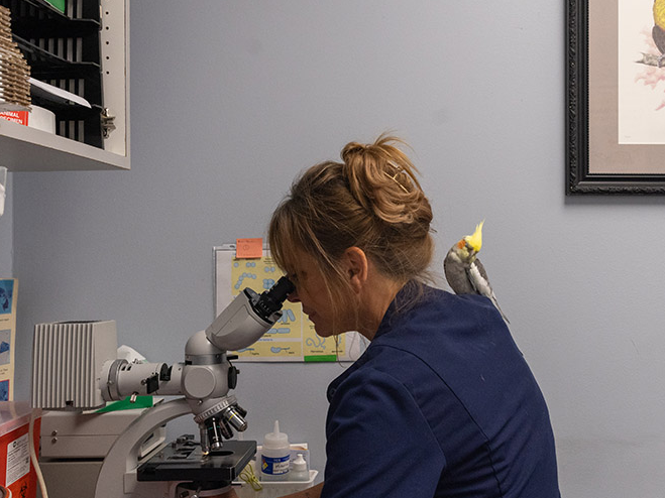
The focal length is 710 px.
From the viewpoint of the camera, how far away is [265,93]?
5.70 ft

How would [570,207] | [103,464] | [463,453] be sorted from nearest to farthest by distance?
[463,453] → [103,464] → [570,207]

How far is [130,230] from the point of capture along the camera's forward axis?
5.76 feet

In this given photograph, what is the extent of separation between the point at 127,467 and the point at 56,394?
8.2 inches

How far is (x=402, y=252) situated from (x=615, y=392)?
2.69ft

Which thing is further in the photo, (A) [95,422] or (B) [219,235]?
(B) [219,235]

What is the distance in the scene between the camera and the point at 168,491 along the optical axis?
1.21 meters

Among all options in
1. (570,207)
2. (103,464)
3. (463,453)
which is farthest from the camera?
(570,207)

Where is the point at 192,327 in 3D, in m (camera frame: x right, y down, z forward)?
(-0.34, 0.19, 1.75)

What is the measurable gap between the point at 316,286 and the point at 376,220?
0.53 ft

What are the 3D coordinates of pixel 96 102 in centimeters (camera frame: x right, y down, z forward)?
(-43, -27, 132)

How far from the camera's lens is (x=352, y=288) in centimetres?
117

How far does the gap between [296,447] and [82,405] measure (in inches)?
20.6

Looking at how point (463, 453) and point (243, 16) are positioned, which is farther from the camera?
point (243, 16)

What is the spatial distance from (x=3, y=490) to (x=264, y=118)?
3.46 feet

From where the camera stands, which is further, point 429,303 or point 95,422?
point 95,422

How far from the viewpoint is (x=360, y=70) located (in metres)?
1.72

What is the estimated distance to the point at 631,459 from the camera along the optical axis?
1.66 metres

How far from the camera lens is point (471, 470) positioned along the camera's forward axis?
0.99 metres

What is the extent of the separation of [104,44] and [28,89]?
1.36ft

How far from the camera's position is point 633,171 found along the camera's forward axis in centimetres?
166

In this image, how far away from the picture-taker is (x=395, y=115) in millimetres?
1713

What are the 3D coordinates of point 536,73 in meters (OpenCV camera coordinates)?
(0.49, -0.42, 1.69)
